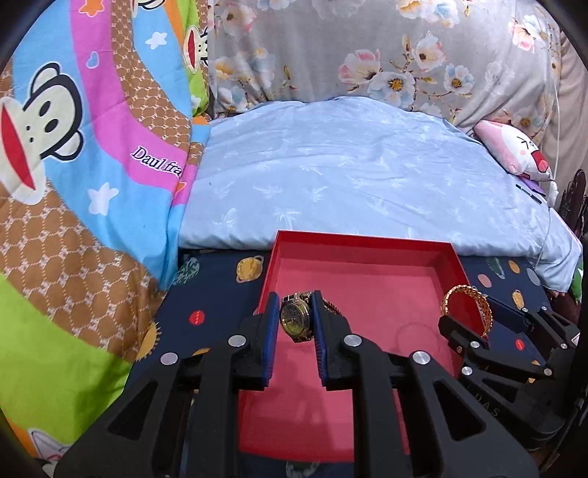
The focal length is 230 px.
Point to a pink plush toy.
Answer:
[514,150]

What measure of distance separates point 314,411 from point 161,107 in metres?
0.612

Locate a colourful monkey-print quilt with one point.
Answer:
(73, 166)

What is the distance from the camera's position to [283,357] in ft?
0.692

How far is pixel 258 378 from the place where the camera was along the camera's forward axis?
61 mm

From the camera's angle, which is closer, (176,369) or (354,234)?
(176,369)

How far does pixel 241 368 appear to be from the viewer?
0.064 metres

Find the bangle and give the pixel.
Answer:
(466,308)

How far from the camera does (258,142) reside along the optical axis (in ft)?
1.796

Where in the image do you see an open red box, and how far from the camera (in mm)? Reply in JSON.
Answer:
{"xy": [368, 245], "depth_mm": 281}

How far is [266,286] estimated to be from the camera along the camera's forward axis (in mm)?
226

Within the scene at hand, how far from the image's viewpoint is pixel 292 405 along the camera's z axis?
0.172 m

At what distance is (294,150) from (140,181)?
0.345 meters

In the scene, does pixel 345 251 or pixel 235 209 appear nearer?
pixel 345 251

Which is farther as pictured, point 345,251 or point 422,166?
point 422,166

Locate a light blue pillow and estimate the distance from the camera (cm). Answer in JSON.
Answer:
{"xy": [349, 176], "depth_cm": 41.5}

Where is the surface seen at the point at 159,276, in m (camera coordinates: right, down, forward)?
(-0.185, 0.052, 0.268)

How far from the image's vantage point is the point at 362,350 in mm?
68

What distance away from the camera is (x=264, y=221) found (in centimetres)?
31.5

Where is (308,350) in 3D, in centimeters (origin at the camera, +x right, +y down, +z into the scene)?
(1.5, 11.7, 21.6)

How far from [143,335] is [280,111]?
32.88 inches

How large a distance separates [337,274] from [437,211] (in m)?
0.226

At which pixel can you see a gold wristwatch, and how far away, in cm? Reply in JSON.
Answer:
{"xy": [296, 318], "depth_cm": 11.5}
